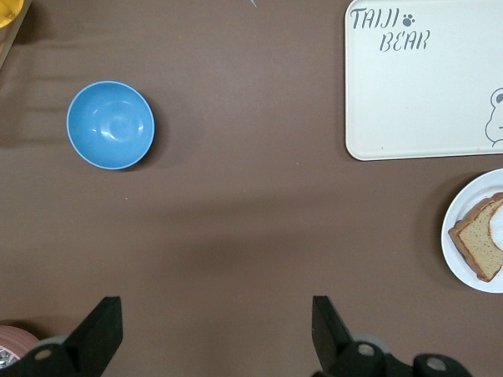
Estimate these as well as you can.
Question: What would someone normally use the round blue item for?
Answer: It's a bowl, normally used for holding food.

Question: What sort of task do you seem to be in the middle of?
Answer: Handling food and tableware

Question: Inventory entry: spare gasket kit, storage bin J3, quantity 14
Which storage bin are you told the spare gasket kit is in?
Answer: The spare gasket kit is in storage bin J3.

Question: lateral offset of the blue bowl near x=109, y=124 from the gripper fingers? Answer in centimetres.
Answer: left: 20.3

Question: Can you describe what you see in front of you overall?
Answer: A brown tabletop holds a blue bowl on the left, a white tray with a bear drawing at the upper right, and a white plate with bread at the right edge. Two dark gripper fingers reach in from the bottom. Part of a pink object shows at the lower left, and something yellow is at the top left corner.

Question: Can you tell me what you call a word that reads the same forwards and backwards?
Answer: A palindrome

